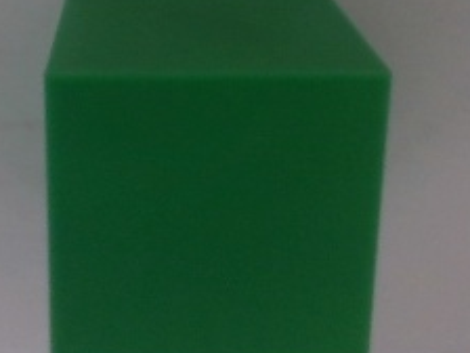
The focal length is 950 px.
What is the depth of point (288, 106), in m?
0.13
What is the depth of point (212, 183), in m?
0.14
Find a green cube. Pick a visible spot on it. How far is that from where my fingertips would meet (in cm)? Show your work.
Where the fingertips would meet: pixel (207, 302), depth ≈ 11.9 cm
Green cube: pixel (215, 177), depth ≈ 13.6 cm
Ahead = object depth - fingertip depth = 13.6 - 11.9 = 1.7 cm
Right of the fingertips ≈ 0.2 cm
Down from the fingertips ≈ -1.3 cm
Distance = sqrt(ahead^2 + right^2 + down^2) = sqrt(1.7^2 + 0.2^2 + (-1.3)^2) = 2.1 cm
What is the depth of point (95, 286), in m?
0.14
